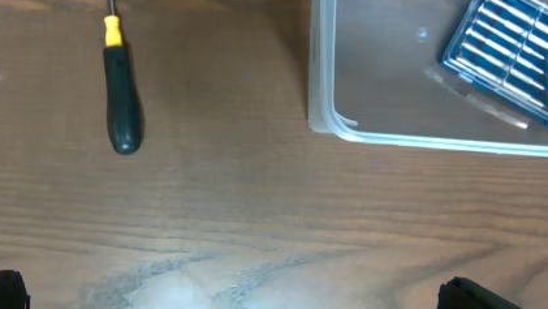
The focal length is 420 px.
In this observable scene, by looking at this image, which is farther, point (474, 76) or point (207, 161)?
point (474, 76)

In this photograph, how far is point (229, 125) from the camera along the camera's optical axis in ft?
1.029

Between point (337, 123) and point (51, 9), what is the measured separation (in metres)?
0.230

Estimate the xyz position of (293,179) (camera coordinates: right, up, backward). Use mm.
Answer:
(14, -18, -319)

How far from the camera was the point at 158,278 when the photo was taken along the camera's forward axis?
30.4 cm

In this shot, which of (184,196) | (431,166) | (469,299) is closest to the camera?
(469,299)

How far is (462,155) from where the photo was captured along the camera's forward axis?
33.6 centimetres

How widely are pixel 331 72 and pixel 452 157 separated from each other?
0.113 metres

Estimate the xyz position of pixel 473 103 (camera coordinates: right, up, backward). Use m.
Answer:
(0.152, 0.039, -0.338)

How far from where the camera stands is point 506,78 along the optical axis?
0.341 metres

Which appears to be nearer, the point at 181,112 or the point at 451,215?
the point at 181,112

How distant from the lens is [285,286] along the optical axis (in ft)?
1.037

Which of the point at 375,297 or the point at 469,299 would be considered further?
the point at 375,297

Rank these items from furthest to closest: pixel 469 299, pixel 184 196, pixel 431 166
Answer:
1. pixel 431 166
2. pixel 184 196
3. pixel 469 299

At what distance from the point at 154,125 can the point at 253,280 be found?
0.445 feet

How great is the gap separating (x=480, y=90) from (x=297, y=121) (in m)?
0.145

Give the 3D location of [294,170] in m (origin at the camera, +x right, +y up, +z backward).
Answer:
(0.015, -0.012, -0.319)

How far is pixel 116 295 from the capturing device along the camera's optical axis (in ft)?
0.984

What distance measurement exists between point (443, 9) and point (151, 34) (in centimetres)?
22.4

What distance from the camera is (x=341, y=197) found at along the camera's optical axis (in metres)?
0.323

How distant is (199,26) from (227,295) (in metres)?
0.200

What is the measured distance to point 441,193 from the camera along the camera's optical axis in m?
0.333

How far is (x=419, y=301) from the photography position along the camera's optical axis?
1.080 feet
